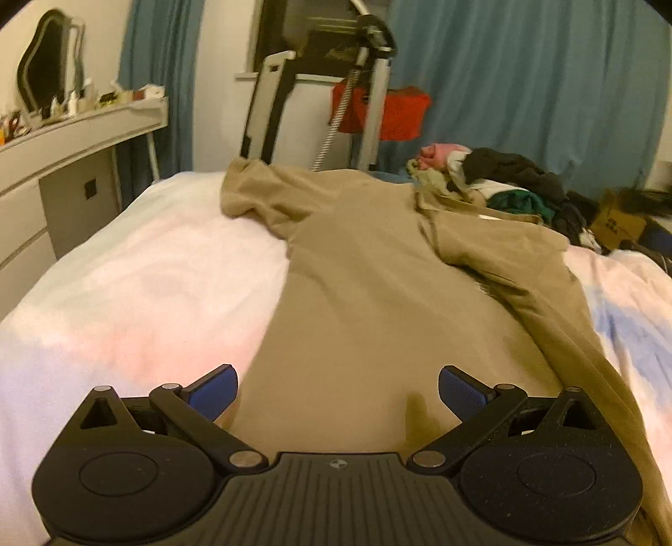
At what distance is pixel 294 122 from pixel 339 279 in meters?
1.397

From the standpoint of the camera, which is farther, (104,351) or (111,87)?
(111,87)

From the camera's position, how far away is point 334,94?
103.1 cm

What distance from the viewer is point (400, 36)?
102.4 cm

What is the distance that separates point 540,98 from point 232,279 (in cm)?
162.5

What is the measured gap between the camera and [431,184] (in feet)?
3.747

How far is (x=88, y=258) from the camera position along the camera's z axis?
0.249 m

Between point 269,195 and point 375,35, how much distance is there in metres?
0.714

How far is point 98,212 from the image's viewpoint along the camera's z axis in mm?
1331

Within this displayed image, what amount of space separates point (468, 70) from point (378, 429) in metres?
1.538

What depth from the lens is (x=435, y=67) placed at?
111.5cm

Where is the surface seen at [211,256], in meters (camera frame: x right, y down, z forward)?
(-0.126, -0.031, 0.291)

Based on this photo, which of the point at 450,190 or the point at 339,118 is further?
the point at 450,190

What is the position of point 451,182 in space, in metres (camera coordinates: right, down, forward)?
(0.445, -0.417, 1.134)

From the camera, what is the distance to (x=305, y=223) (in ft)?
1.066

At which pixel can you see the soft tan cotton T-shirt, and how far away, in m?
[378,294], 0.272 m

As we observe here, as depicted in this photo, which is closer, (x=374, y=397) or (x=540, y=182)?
(x=374, y=397)

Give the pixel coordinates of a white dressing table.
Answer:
[64,145]

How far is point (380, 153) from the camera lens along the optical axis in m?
1.338
